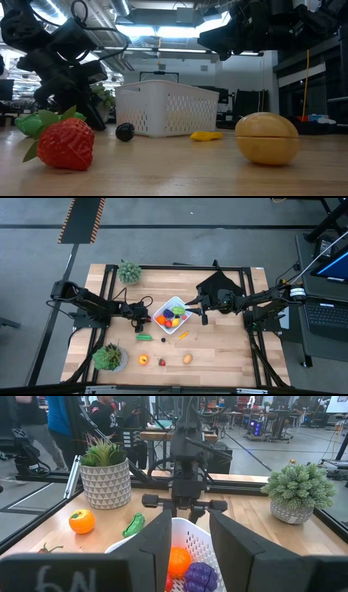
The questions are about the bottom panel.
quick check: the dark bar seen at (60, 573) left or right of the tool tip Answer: Left.
